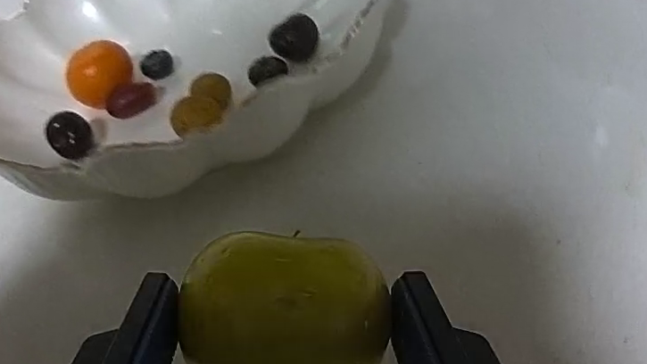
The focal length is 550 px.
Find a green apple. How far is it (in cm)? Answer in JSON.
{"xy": [283, 331], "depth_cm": 10.2}
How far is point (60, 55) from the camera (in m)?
0.381
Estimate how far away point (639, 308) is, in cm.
17.1
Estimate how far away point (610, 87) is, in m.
0.254
